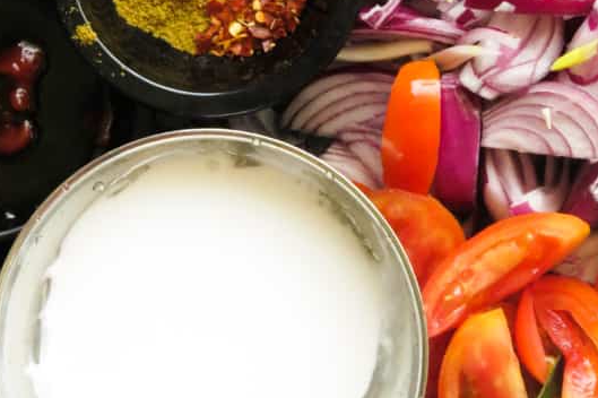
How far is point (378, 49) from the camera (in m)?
0.276
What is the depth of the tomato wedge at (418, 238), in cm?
26.4
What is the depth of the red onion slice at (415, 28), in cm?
27.2
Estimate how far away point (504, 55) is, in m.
0.266
